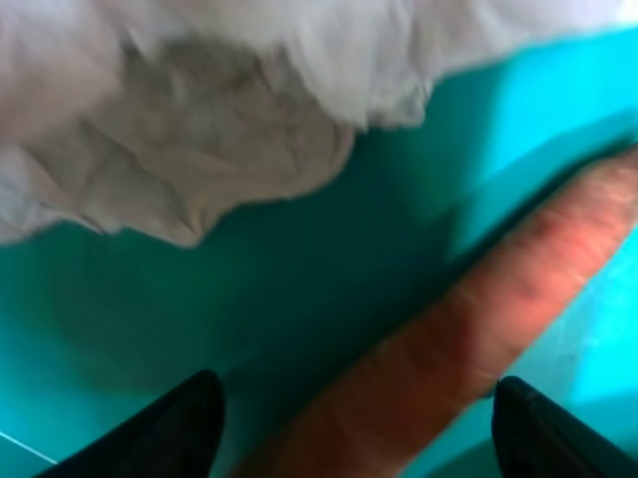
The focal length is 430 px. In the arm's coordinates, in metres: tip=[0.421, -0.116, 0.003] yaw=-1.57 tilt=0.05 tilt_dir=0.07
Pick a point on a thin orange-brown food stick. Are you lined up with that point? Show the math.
Thin orange-brown food stick: at (399, 397)
Where the gripper would land: (356, 392)
Offset right in the image ≈ 0.009 m
Offset up in the image ≈ 0.004 m
Image right, in the arm's axes = (cos(yaw), sin(yaw)) = (cos(-1.57), sin(-1.57)) = (0.001, -1.000)
Image up, in the arm's axes = (-sin(yaw), cos(yaw)) = (1.000, 0.001)
Move = offset right × image right + offset up × image up = 0.009 × (0.001, -1.000) + 0.004 × (1.000, 0.001) = (0.004, -0.009) m
Goal = tip + move = (0.421, -0.116) + (0.004, -0.009) = (0.425, -0.125) m
Length of the move = √(0.004² + (-0.009)²) = 0.010 m
Lined up (within 0.02 m)? 0.010 < 0.02, so yes
